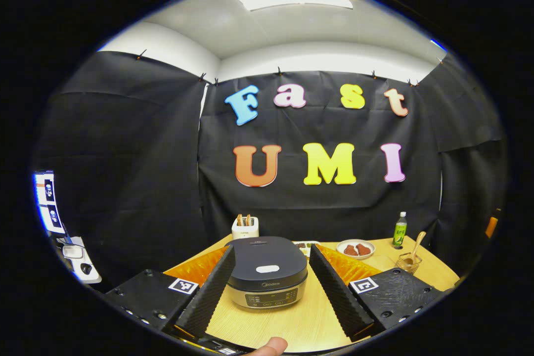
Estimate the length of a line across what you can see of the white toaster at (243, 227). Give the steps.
True span ≈ 12.5 cm
Opposite edges: (231, 229), (259, 225)
Apparent span = sqrt((259 - 231)^2 + (229 - 225)^2) = 28 px
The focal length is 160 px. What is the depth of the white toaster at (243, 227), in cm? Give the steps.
Depth = focal length * true span / apparent span = 160 * 12.5 / 28 = 71.4 cm
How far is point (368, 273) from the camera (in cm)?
7.7
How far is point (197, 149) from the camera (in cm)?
100.1
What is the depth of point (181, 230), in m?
0.857
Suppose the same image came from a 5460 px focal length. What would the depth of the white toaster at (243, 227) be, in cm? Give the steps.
Depth = focal length * true span / apparent span = 5460 * 12.5 / 28 = 2437.5 cm
